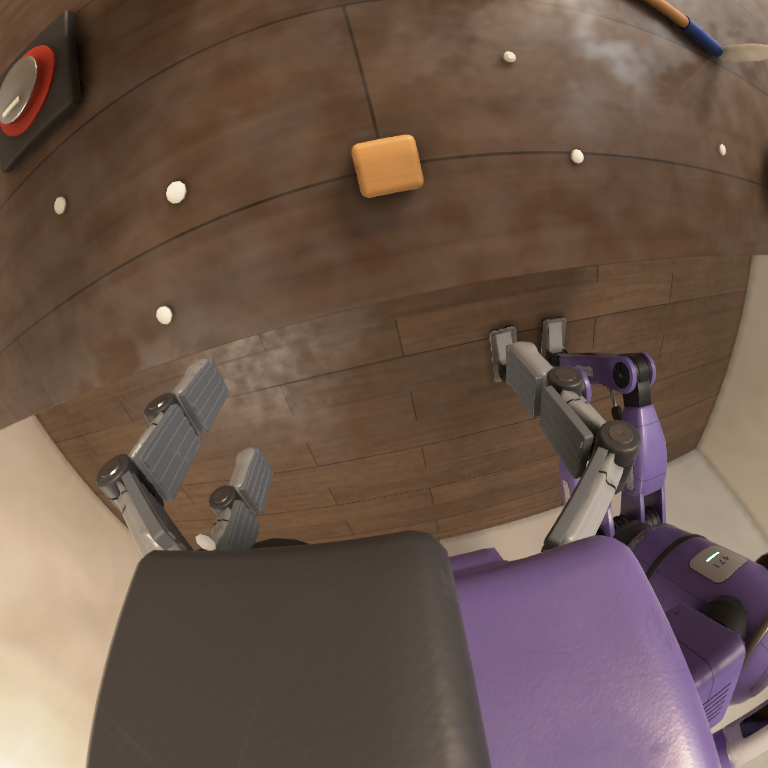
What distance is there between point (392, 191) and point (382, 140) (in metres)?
0.035

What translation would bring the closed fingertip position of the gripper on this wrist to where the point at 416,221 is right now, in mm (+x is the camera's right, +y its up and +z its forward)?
(29, 121, 69)

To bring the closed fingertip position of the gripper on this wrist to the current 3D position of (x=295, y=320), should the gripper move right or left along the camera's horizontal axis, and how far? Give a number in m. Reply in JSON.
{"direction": "left", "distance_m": 0.064}

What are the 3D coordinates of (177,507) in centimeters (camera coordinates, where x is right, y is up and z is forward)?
(-112.3, -67.2, 151.6)

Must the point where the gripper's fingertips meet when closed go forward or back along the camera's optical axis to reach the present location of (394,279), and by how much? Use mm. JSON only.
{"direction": "forward", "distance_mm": 92}

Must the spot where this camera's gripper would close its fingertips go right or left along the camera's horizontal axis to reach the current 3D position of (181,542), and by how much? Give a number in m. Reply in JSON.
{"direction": "left", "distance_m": 0.041}

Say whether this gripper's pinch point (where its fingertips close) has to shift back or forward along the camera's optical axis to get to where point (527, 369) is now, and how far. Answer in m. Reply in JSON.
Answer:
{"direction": "back", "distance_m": 0.028}

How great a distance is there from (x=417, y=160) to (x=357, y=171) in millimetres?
38

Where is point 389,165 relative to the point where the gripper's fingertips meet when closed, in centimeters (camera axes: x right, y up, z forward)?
(1.0, 13.9, 2.4)

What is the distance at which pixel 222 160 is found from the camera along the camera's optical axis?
0.185 meters

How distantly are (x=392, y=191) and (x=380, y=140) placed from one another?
0.035 meters

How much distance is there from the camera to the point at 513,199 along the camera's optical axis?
216mm

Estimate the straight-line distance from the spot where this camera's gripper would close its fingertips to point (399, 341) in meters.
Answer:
0.960

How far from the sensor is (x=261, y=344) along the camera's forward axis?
3.504ft

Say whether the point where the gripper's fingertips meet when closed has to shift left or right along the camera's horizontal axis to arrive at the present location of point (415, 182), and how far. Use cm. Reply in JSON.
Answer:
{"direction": "right", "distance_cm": 2.6}

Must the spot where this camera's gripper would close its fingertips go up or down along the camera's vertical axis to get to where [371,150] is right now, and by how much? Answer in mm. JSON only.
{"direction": "up", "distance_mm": 147}

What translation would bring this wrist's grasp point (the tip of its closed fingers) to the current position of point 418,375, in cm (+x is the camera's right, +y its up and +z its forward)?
(12.7, 3.4, 102.2)

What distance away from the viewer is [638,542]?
1.691 feet

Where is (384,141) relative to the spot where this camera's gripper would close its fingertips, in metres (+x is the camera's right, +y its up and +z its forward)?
(0.006, 0.153, 0.016)

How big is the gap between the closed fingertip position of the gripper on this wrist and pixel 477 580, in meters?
0.119
